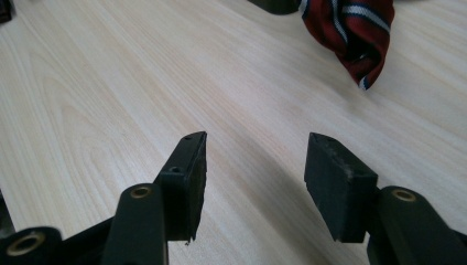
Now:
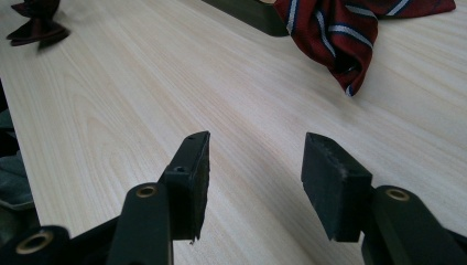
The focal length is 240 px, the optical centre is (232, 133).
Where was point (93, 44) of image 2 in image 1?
[62, 17]
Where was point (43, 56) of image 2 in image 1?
[2, 29]
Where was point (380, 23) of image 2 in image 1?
[395, 3]
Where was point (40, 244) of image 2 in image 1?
on the gripper
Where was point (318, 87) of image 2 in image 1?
[325, 76]
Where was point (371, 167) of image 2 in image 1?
[383, 167]
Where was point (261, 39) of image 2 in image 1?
[260, 17]
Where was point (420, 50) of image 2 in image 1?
[437, 35]
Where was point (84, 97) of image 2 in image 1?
[56, 81]
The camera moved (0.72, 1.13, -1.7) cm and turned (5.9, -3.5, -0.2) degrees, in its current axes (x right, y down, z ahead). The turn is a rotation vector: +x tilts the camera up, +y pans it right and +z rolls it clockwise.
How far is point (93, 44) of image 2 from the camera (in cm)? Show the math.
In image 1: (62, 17)
Lens distortion: small
With the camera's turn undone = (62, 17) rotated by (-5.9, 3.5, 0.2) degrees = (90, 49)
Disparity in y = 49 - 44 = 5 px, too small to triangulate
Depth by eye: about 26.5 cm
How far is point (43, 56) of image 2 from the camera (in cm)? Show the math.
In image 1: (2, 29)
Lens distortion: small
With the camera's turn undone = (2, 29) rotated by (-5.9, 3.5, 0.2) degrees = (36, 61)
Disparity in x = 36 - 43 = -7 px, too small to triangulate
Depth by eye: about 28.5 cm
